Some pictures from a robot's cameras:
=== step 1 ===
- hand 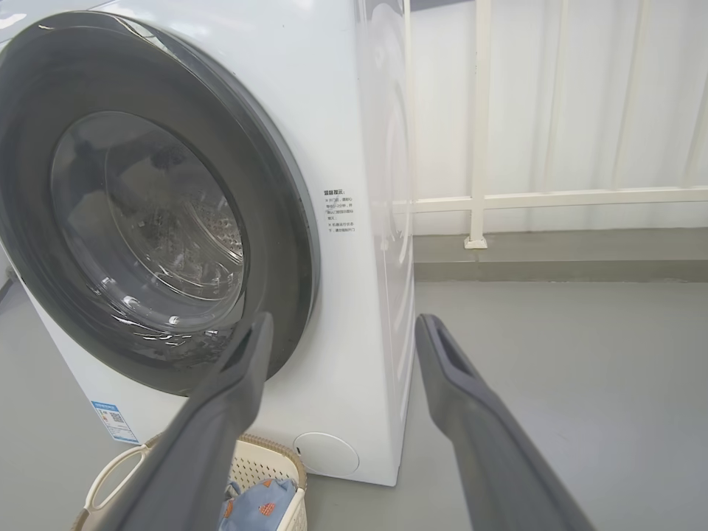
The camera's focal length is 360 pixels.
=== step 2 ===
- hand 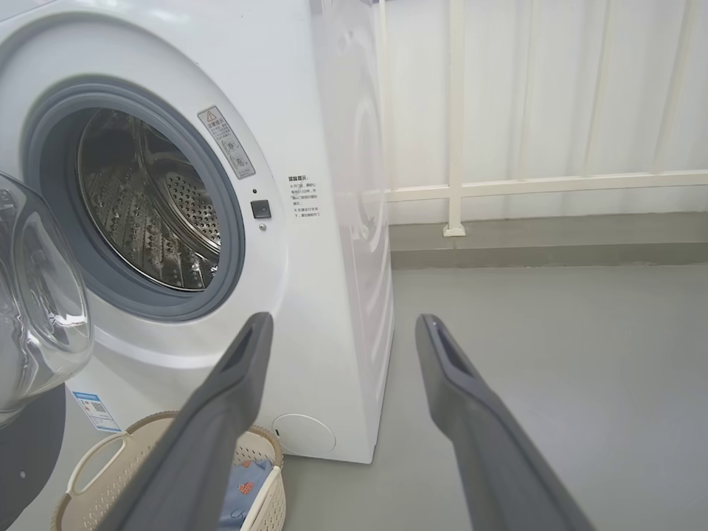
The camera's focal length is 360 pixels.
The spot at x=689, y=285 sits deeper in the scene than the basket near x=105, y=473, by 49.4cm.
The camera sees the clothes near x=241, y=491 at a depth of 49.9cm.
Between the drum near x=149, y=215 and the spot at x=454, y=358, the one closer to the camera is the spot at x=454, y=358.
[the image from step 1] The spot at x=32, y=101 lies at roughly 39.6cm from the camera.
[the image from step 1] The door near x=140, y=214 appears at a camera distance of 50.0cm.
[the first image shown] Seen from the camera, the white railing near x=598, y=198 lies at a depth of 120.2cm.
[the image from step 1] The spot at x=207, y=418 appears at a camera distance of 7.1cm.
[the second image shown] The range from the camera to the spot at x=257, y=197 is 43.8cm.
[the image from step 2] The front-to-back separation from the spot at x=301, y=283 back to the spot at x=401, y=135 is 83.8cm.
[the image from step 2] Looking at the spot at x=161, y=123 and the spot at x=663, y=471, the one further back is the spot at x=663, y=471.
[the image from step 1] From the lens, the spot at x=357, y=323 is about 44.8cm away.
